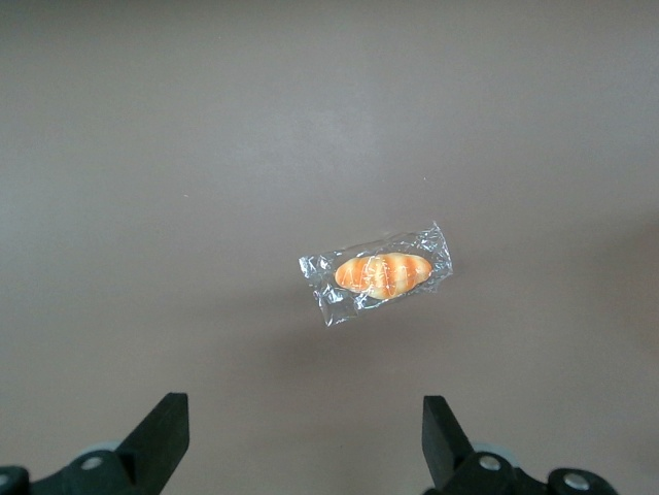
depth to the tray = Not in the image
